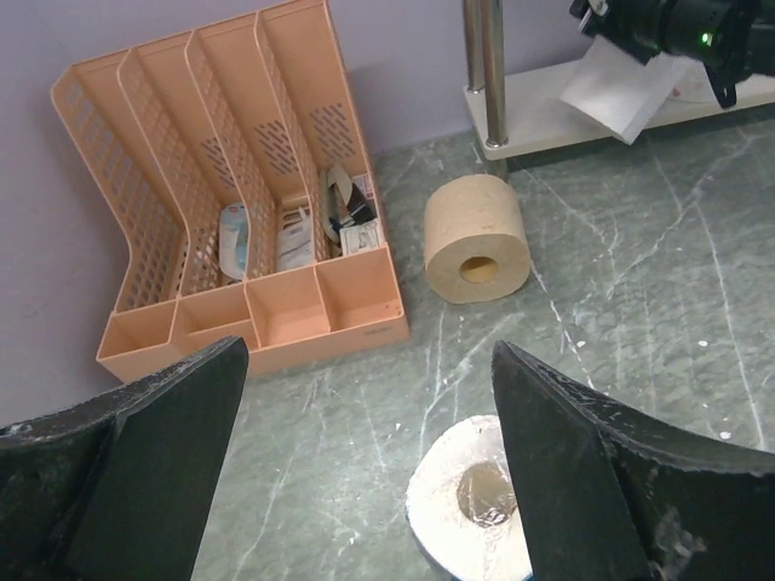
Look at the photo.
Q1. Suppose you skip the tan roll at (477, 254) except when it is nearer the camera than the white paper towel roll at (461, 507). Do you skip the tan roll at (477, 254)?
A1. Yes.

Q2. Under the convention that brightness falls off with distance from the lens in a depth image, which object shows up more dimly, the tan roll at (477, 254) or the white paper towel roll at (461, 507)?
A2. The tan roll.

